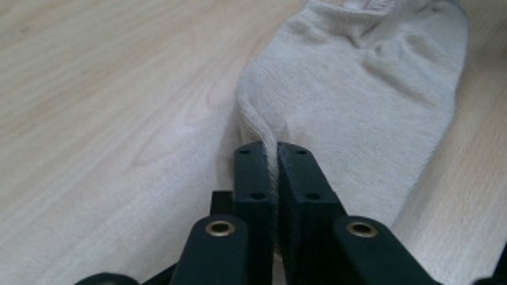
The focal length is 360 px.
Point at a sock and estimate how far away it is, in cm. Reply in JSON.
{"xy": [347, 87], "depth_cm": 14.9}
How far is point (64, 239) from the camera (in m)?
0.135
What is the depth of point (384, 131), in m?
0.135
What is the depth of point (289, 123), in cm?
13.2
